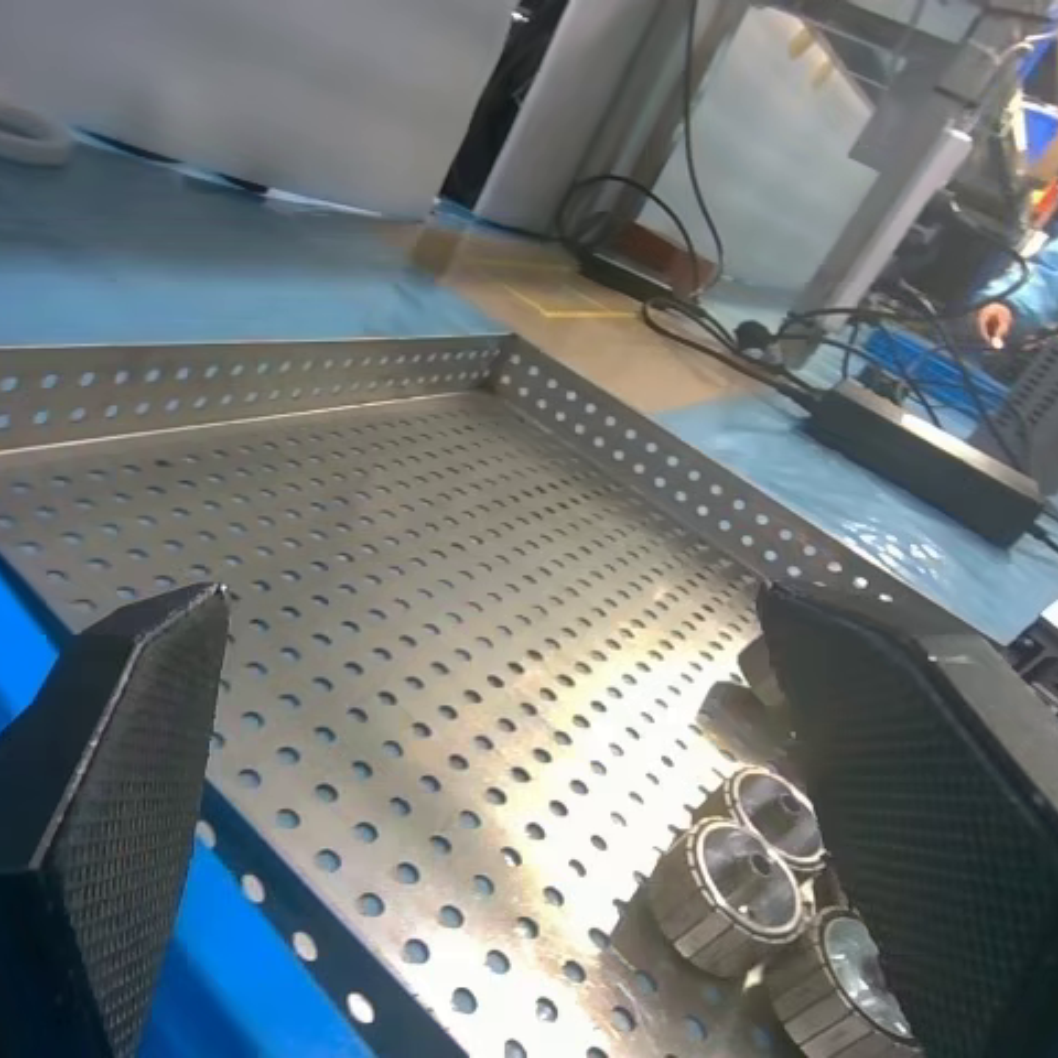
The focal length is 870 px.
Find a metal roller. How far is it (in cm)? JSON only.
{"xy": [724, 898], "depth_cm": 22.3}
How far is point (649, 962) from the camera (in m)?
0.224
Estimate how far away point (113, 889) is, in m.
0.067
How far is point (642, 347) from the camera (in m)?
0.804
